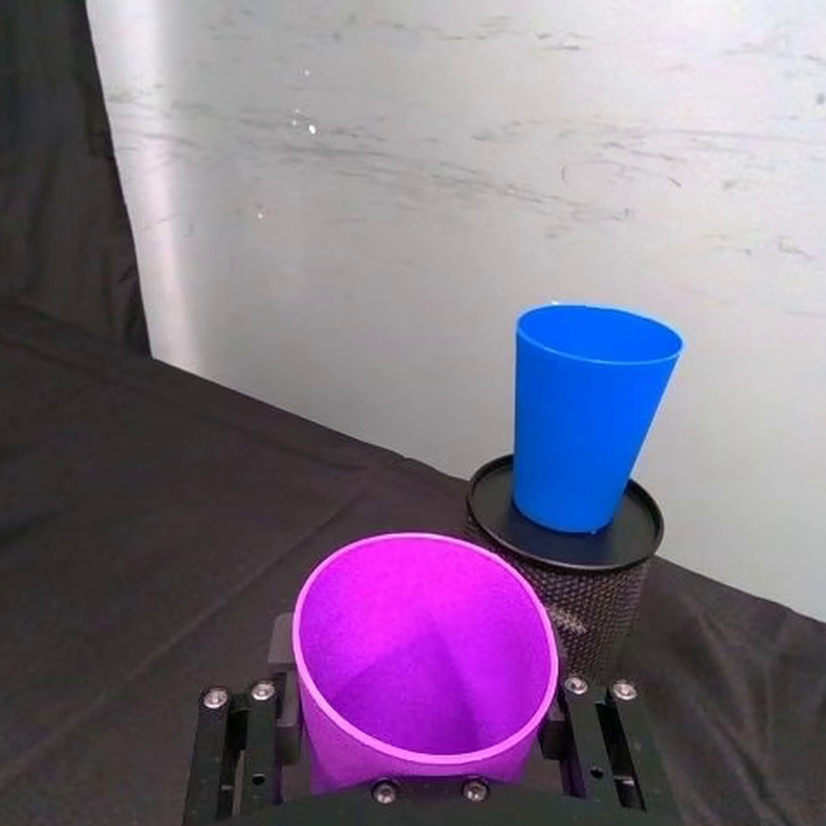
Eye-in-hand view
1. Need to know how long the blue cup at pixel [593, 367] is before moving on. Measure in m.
0.094 m
